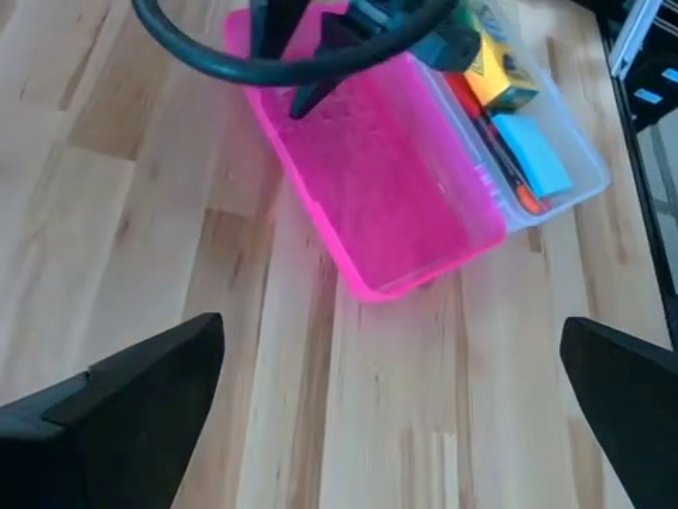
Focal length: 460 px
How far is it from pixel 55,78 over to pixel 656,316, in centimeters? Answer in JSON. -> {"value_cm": 49.4}
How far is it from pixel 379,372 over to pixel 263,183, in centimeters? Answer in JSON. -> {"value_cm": 14.3}
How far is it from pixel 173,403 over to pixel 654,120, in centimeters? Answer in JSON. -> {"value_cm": 85.5}
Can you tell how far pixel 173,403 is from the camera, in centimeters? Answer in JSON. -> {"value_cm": 8.4}
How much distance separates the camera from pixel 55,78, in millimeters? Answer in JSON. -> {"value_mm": 282}
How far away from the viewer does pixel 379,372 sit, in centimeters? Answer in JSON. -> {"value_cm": 28.3}
